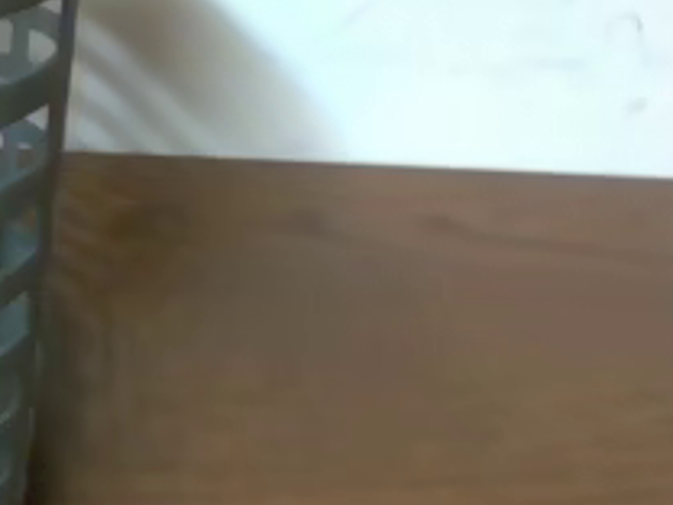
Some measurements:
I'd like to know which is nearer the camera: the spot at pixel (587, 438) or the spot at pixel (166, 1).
I'd say the spot at pixel (587, 438).

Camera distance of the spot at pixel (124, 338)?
Its depth is about 44.3 centimetres.

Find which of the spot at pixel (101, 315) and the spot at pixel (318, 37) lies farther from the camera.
It's the spot at pixel (318, 37).

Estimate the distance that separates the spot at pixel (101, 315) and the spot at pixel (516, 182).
Straight line: 29.1 centimetres.

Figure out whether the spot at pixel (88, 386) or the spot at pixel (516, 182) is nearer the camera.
The spot at pixel (88, 386) is the nearer one.

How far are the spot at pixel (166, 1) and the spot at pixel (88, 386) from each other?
Roughly 25.5 centimetres.

